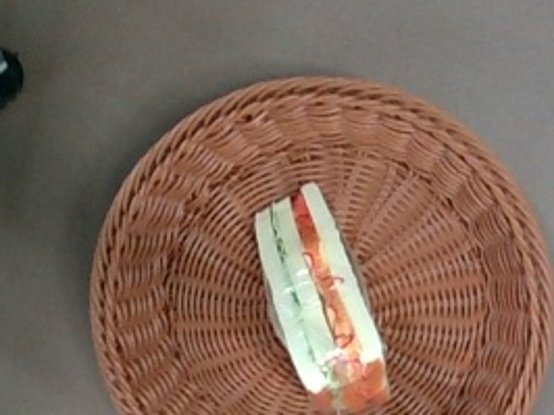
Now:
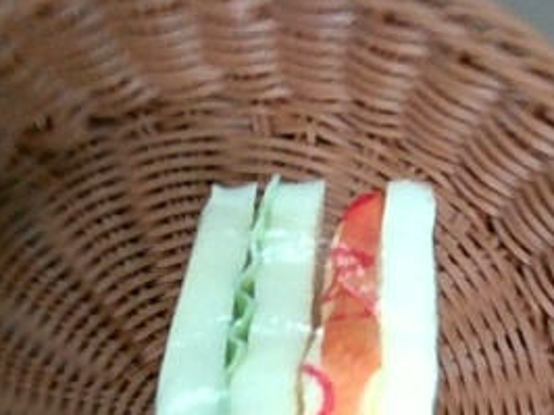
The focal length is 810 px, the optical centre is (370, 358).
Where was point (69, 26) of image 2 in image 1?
[192, 155]
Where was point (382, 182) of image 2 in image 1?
[347, 166]
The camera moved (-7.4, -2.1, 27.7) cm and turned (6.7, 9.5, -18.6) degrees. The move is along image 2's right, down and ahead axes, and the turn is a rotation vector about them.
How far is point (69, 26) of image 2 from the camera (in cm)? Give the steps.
Match in image 1: (192, 155)
Lens distortion: small
Without the rotation = (192, 155) rotated by (-6.7, -9.5, 18.6) degrees = (116, 177)
Shift in y = 177 − 26 = 151 px
Pixels from centre = 177 − 358 = -181 px
Depth = (focal length × move down − pixels from centre × move ahead) ÷ shift = (810 × (-2.1) − (-181) × 27.7) ÷ 151 = (-1701 − (-5013.7)) ÷ 151 = 3312.7 ÷ 151 = 21.9 cm
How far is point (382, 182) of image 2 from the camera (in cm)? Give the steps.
Match in image 1: (347, 166)
Lens distortion: small
Without the rotation = (347, 166) rotated by (-6.7, -9.5, 18.6) degrees = (262, 242)
Shift in x = 262 − 382 = -120 px
Pixels from centre = 262 − 370 = -108 px
Depth = (focal length × move right − pixels from centre × move ahead) ÷ shift = (810 × (-7.4) − (-108) × 27.7) ÷ (-120) = (-5994 − (-2991.6)) ÷ (-120) = -3002.4 ÷ (-120) = 25.0 cm
